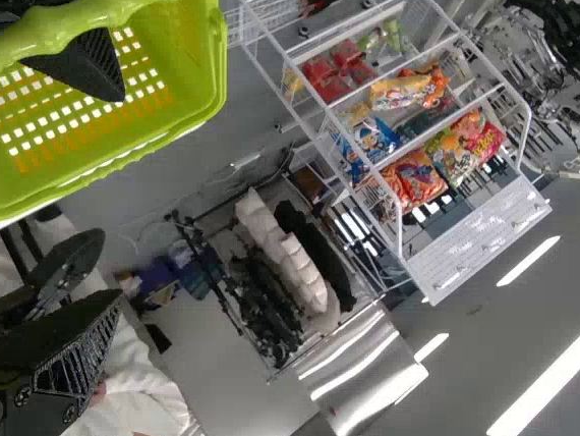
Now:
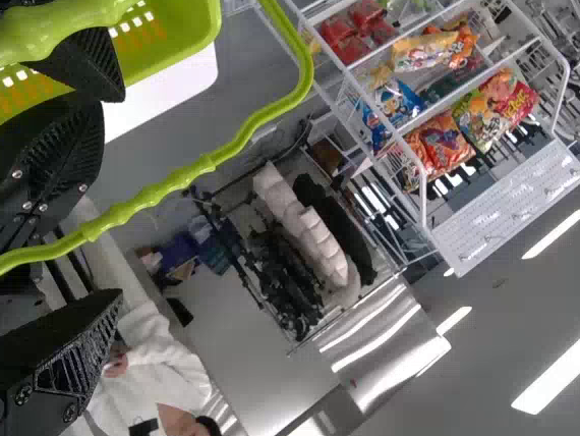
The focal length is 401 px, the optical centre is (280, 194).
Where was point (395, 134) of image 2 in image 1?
[372, 168]
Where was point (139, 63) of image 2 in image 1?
[151, 125]
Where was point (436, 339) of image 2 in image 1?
[414, 366]
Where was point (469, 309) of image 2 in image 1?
[446, 336]
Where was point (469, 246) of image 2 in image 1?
[442, 275]
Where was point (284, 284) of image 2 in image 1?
[264, 310]
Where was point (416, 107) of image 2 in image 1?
[393, 143]
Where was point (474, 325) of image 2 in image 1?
[451, 352]
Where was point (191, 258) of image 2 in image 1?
[172, 282]
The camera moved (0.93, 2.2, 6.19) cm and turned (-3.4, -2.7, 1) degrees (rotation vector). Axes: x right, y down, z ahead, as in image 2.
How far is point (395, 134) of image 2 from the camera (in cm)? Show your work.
Same point in image 1: (372, 168)
Lens distortion: small
Corrected for the turn = (372, 168) rotated by (3.4, 2.7, -1) degrees = (392, 142)
Shift in y = 142 - 134 = 8 px, too small to triangulate
Depth by eye ≈ 126.5 cm
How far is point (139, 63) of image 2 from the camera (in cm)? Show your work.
Same point in image 1: (151, 125)
Lens distortion: small
Corrected for the turn = (151, 125) rotated by (3.4, 2.7, -1) degrees = (169, 103)
Shift in y = 103 - 63 = 40 px
Pixels from centre = 103 - 194 = -91 px
Depth = (focal length · move down - pixels from centre · move ahead) / shift = (401 · 2.2 - (-91) · 6.19) / 40 = (882.2 - (-563.29)) / 40 = 1445.49 / 40 = 36.1 cm
